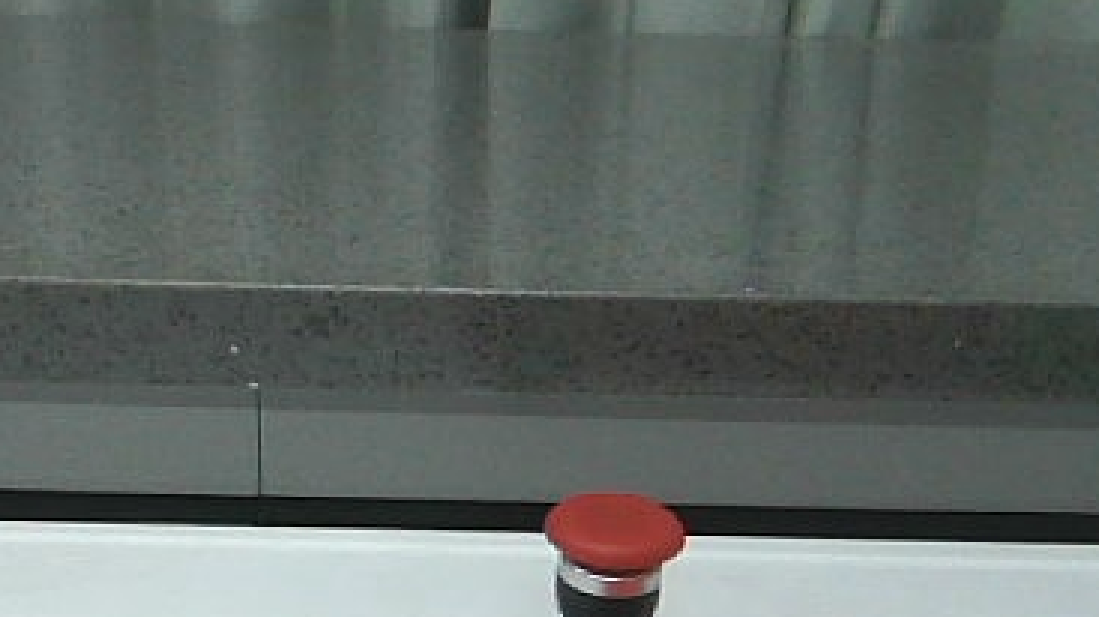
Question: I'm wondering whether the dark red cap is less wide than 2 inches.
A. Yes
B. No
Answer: A

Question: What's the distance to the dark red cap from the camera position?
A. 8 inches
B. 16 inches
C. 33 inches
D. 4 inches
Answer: B

